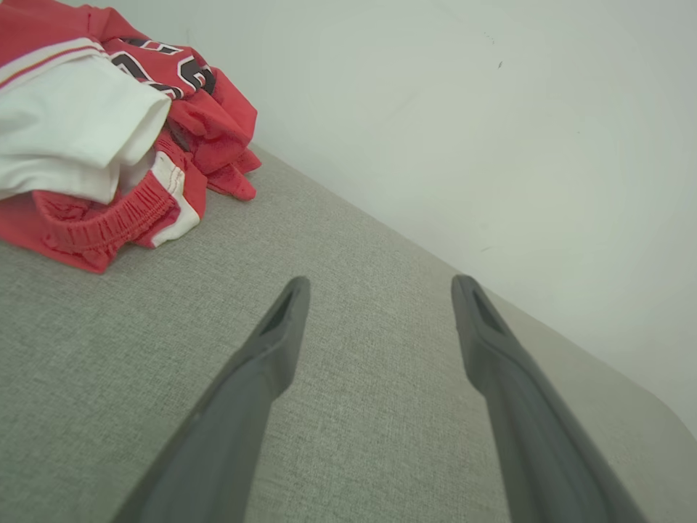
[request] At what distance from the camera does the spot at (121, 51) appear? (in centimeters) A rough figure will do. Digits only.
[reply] 24
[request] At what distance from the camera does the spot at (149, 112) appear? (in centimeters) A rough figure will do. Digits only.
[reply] 21
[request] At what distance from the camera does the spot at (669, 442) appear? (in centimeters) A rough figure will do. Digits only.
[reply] 44
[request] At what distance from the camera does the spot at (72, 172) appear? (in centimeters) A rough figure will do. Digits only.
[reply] 19
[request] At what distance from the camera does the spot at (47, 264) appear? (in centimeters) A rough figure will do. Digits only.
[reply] 19
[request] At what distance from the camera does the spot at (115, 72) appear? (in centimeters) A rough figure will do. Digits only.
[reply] 21
